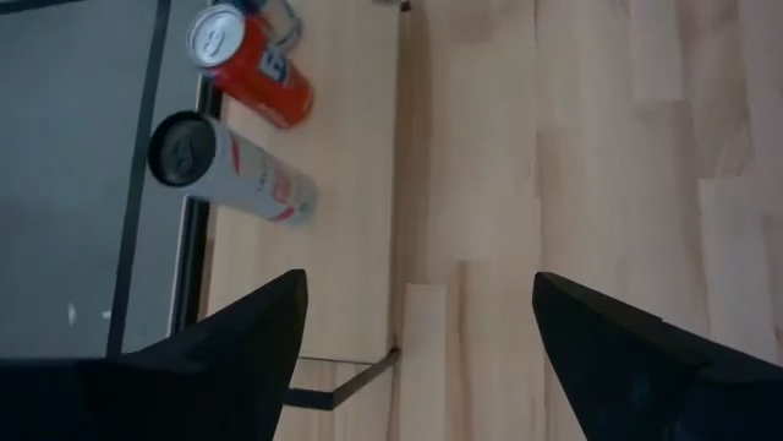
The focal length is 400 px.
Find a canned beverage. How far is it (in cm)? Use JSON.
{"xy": [204, 161], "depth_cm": 26.8}
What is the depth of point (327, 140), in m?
0.416
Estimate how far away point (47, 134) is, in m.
1.847
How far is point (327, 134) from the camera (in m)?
0.417
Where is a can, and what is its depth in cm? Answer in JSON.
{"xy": [246, 65], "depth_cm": 32.5}
